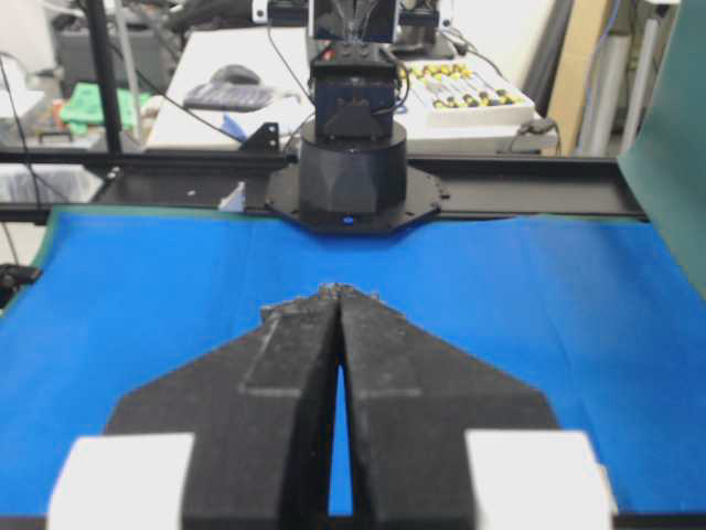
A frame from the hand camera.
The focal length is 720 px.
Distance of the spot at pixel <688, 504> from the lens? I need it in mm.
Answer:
484
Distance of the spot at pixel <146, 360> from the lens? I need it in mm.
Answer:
591
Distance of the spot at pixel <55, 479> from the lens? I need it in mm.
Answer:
480
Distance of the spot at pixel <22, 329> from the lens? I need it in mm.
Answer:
620
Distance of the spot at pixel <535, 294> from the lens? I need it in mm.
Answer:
700
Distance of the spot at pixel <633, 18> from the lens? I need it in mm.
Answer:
2457
